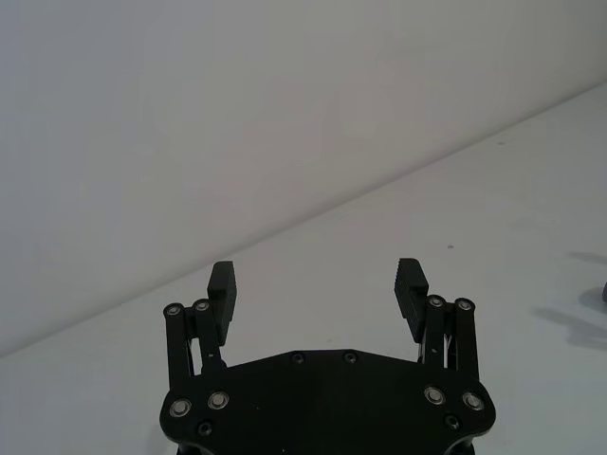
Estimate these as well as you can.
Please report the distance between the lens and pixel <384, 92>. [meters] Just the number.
0.436

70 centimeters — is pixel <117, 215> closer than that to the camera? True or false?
True

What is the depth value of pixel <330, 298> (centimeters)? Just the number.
32.7

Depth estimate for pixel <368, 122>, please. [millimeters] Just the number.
444

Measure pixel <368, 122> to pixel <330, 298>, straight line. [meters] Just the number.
0.227

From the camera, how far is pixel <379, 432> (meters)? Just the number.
0.092

